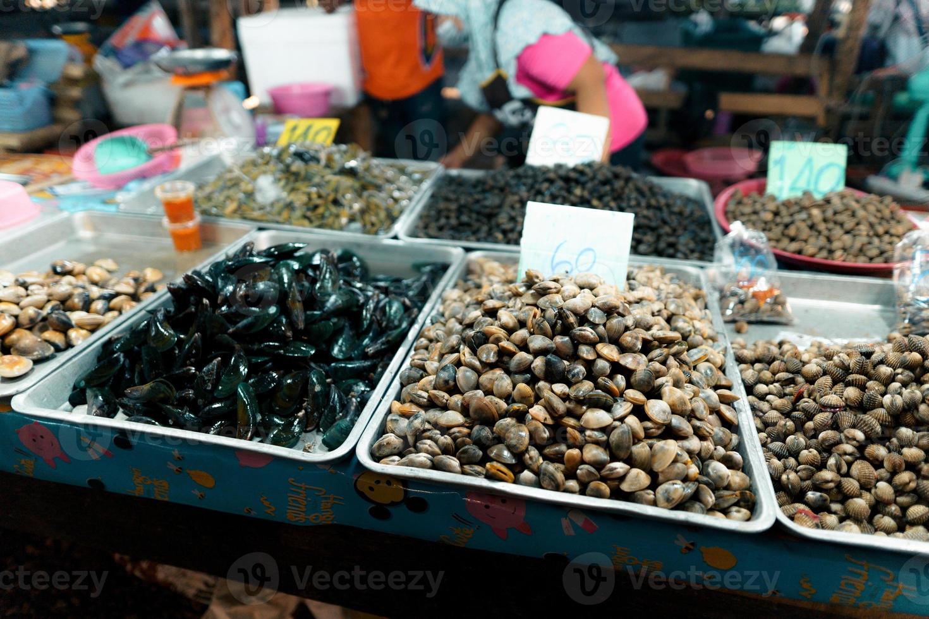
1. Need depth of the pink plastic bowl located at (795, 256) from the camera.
90.9 cm
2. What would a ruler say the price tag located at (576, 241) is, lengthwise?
12.1 cm
